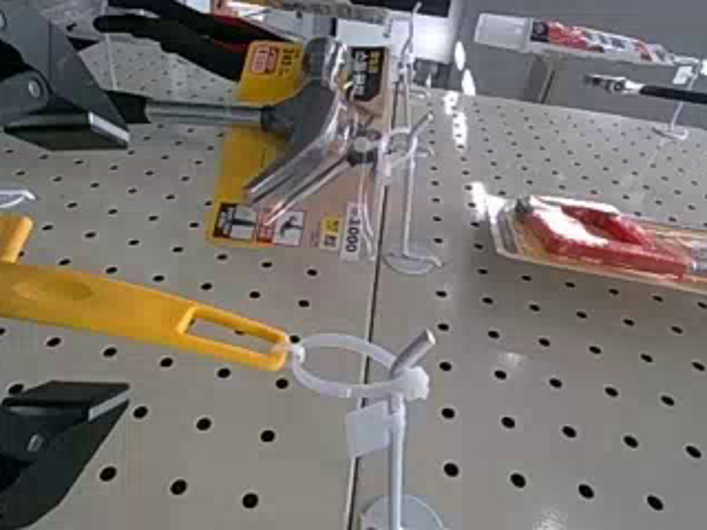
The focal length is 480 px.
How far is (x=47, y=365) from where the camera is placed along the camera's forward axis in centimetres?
22.3

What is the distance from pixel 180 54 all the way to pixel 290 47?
138mm

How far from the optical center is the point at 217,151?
0.413 metres

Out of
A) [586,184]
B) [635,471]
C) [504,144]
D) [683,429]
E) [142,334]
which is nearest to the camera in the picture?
[142,334]

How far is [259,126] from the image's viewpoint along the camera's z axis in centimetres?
26.9

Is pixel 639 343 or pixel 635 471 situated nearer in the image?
pixel 635 471

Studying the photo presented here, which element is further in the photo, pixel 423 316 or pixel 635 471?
pixel 423 316

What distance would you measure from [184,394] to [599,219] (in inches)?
11.45

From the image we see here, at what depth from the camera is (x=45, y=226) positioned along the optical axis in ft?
0.993

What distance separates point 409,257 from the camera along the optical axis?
0.323 meters

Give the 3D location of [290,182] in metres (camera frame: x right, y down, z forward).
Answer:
(-0.034, -0.044, 0.255)

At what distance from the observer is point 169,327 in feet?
0.439

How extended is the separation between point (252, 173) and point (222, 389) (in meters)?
0.121

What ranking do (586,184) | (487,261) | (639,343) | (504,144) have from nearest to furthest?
(639,343) → (487,261) → (586,184) → (504,144)

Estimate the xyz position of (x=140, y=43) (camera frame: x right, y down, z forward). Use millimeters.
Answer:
(-265, -276, 582)

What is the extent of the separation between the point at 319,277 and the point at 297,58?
137 millimetres

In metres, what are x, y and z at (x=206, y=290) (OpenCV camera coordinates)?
(-0.086, 0.015, 0.276)

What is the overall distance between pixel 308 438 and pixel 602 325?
0.631 ft

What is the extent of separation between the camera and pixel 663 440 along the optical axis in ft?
0.770

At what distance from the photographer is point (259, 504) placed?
0.188 metres

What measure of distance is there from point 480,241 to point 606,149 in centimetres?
27.7

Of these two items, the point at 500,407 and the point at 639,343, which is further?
the point at 639,343

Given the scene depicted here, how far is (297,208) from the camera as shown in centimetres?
26.4
